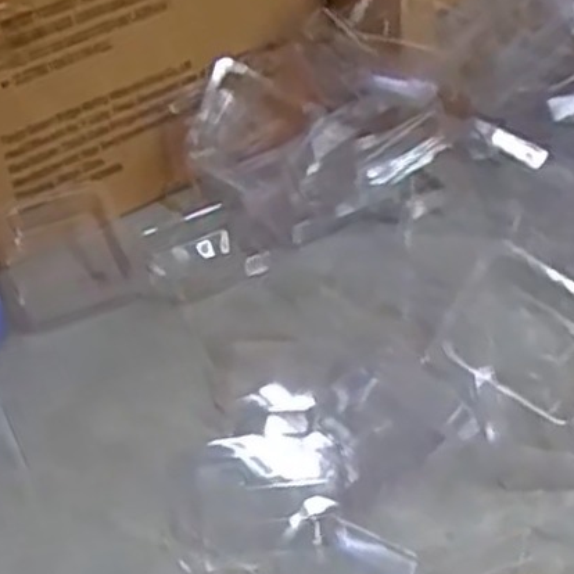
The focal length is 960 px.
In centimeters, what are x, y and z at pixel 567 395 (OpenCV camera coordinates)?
(14.9, 5.8, 51.4)

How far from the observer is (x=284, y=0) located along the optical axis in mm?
656

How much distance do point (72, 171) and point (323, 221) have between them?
0.548 feet

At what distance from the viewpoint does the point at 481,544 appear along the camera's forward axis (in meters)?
0.45

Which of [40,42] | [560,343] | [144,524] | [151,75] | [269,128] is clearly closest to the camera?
[144,524]

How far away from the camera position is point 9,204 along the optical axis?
610 mm

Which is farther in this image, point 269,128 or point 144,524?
point 269,128

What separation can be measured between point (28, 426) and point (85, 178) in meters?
0.19

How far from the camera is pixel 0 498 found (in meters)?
0.49

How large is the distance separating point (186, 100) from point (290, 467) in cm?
28.6

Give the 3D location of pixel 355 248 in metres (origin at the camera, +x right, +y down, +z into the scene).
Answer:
(0.044, -0.024, 0.619)

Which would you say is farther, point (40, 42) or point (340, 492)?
point (40, 42)

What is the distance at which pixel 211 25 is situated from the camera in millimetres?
640

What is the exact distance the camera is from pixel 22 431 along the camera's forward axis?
1.709 feet

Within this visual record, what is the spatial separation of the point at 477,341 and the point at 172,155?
0.858 ft

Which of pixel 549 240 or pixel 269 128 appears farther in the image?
pixel 269 128

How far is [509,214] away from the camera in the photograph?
0.65 metres

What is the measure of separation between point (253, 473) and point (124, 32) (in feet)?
0.96

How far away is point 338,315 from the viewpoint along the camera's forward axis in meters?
0.57

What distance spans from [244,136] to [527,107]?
0.663 ft

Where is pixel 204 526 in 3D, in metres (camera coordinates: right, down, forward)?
(-0.040, 0.117, 0.465)

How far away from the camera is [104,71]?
60.9 cm

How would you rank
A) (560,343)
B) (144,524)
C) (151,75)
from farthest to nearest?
1. (151,75)
2. (560,343)
3. (144,524)
